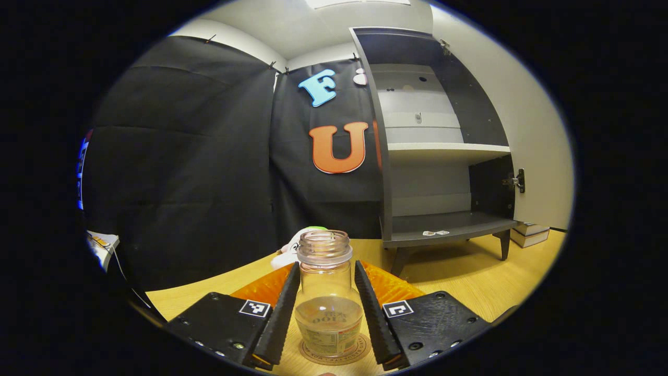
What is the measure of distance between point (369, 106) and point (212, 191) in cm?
89.6

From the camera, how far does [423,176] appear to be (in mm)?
499

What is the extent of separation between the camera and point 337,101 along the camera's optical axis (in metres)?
0.817

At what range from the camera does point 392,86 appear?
547 mm

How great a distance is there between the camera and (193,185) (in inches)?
21.48

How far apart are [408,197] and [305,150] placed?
1.854ft

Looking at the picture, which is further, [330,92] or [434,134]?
[330,92]

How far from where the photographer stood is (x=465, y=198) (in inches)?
17.80

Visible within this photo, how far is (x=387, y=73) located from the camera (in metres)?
0.553

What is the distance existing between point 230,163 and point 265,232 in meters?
0.432

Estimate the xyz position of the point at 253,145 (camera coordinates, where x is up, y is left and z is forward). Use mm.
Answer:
(249, 408, 772)

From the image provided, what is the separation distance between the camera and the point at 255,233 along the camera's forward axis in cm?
75.9

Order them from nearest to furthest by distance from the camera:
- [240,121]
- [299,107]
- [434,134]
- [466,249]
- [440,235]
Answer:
[440,235], [466,249], [434,134], [240,121], [299,107]

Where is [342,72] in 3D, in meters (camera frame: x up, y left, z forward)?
(0.851, -0.068, 0.839)

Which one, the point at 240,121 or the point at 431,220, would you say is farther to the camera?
the point at 240,121

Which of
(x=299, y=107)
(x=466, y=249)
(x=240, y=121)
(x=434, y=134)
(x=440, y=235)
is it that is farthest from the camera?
(x=299, y=107)

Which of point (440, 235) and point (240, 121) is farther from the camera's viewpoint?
point (240, 121)

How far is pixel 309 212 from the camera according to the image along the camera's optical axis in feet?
2.727

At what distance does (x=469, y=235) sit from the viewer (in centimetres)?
24.1

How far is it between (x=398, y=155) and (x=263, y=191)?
0.701 metres

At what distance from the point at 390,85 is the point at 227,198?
0.921 metres

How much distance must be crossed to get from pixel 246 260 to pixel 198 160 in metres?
0.604

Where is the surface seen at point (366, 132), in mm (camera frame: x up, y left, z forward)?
(293, -158, 728)
